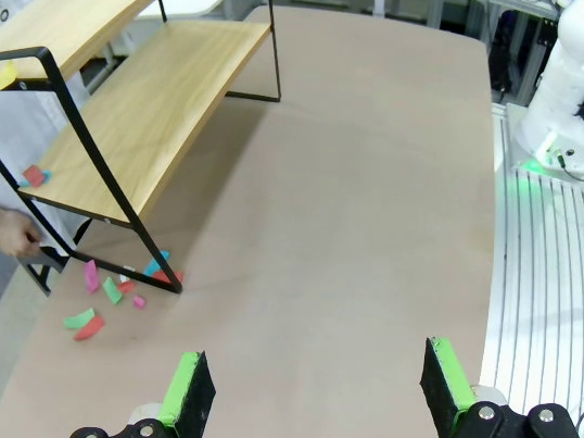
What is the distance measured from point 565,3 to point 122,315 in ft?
6.72

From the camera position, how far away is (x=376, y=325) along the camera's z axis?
1.514ft

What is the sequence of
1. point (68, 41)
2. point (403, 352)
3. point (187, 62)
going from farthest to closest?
point (187, 62) > point (403, 352) > point (68, 41)

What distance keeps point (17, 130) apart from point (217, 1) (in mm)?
719

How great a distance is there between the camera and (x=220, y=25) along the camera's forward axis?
0.59m

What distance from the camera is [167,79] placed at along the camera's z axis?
1.660 ft

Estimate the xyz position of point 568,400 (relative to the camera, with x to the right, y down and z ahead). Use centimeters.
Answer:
(46.2, 29.5, 49.2)

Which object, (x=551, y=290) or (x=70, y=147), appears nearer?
(x=70, y=147)

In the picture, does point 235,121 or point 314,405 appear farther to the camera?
point 235,121

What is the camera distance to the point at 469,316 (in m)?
0.46

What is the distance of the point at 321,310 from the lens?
47.7 cm

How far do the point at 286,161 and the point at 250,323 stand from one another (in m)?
0.27

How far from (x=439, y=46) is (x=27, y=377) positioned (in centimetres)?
102.3

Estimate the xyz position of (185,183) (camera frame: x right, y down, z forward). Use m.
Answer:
(-0.169, -0.058, 0.610)

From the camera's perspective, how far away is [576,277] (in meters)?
0.62

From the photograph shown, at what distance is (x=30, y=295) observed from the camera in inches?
56.85

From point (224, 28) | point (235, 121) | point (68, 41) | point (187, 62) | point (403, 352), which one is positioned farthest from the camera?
point (235, 121)

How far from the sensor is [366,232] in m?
0.54

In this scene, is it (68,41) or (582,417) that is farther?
(582,417)

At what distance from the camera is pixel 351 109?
0.69 metres

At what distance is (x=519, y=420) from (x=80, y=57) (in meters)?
0.32

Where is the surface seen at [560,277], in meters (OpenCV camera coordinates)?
(0.513, 0.106, 0.626)

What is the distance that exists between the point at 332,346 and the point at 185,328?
7.27 inches
